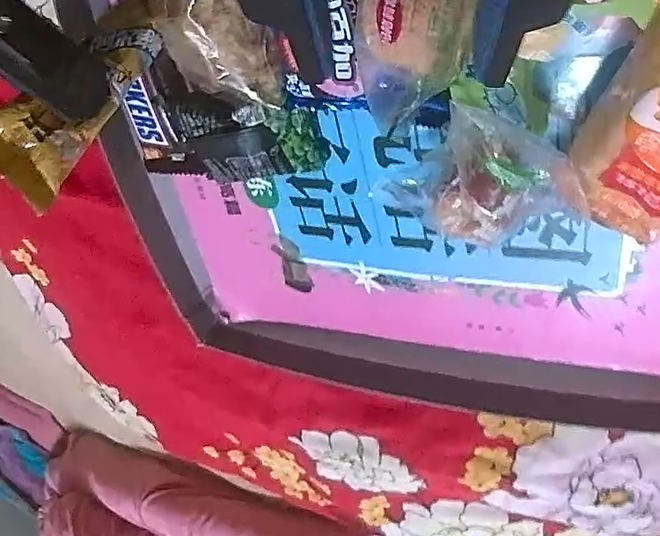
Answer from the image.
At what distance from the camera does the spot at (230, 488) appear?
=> It's roughly 71.0 cm from the lens.
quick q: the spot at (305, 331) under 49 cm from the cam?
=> yes
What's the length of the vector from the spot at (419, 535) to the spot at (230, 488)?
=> About 34.5 cm apart.
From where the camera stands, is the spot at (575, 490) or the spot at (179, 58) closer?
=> That would be the spot at (179, 58).
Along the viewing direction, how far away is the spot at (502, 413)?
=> It's about 25.3 cm away.
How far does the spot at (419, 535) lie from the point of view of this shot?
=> 45.1 cm.
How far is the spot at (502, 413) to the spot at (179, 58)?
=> Approximately 21.7 cm.
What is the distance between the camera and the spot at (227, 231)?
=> Approximately 29.3 cm.
